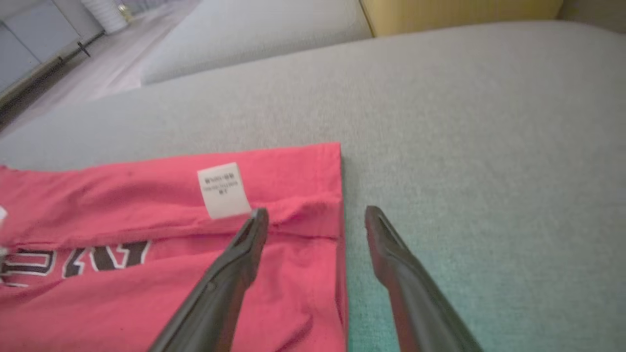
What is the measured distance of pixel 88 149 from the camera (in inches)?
10.94

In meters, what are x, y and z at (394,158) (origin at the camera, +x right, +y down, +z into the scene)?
(0.062, -0.028, 0.181)

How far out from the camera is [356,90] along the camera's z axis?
0.241 meters

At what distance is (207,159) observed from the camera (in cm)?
19.3

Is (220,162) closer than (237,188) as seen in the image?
No

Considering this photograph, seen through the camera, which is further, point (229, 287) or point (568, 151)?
point (568, 151)

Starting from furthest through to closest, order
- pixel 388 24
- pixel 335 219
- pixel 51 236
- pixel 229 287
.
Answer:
1. pixel 388 24
2. pixel 51 236
3. pixel 335 219
4. pixel 229 287

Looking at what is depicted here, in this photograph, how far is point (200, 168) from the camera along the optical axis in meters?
0.184

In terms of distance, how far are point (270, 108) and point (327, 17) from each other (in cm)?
38.5

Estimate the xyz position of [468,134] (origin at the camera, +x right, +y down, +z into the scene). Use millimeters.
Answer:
(120, -48, 184)

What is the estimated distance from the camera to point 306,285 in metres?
0.128

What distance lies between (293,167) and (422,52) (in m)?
0.225

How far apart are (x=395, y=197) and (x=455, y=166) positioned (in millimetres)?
49

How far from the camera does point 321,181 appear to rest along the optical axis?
0.168m

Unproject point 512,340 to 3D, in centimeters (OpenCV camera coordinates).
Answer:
(9.8, 7.1, 11.3)

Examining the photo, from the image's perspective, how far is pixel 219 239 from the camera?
0.521ft

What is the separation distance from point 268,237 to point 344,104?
0.149 metres

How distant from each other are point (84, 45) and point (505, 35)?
11.077 feet

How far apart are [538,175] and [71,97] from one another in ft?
7.863

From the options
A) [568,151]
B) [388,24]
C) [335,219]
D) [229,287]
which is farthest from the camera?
[388,24]

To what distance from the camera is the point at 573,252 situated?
12.7 cm

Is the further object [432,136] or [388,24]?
[388,24]

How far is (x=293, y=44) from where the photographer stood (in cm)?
48.5
